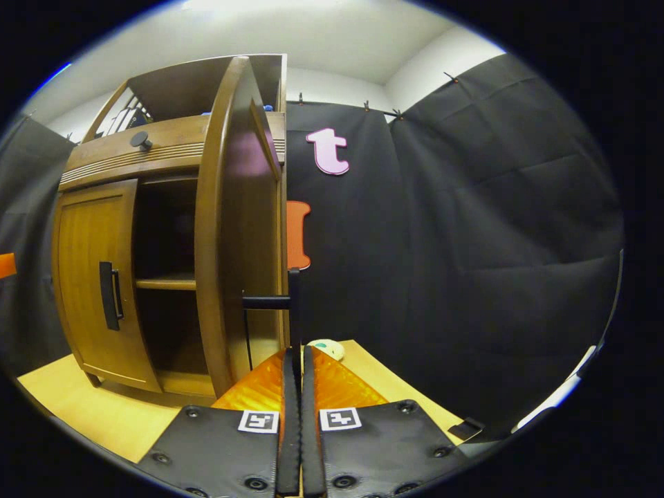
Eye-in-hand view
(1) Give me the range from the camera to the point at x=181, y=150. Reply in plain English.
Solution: The point at x=181, y=150 sits about 14.2cm away.
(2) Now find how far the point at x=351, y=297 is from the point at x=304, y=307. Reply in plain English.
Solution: Approximately 11.0cm.
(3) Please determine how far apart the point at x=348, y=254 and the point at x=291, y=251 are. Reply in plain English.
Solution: My estimate is 13.0cm.
